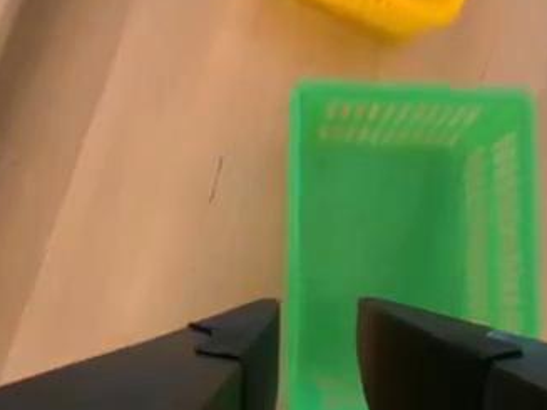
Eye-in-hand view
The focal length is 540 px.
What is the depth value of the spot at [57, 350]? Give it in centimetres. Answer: 27.3 centimetres
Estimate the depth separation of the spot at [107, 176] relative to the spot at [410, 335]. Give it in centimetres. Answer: 21.3 centimetres
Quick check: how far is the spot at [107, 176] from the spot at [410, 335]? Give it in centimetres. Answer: 24.1 centimetres
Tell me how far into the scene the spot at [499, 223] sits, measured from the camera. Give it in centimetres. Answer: 28.3 centimetres
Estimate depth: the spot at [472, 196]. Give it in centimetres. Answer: 30.2 centimetres
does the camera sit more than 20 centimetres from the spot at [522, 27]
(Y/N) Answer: Y
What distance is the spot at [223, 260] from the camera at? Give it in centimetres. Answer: 28.8 centimetres
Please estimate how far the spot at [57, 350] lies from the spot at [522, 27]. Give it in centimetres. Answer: 31.9 centimetres
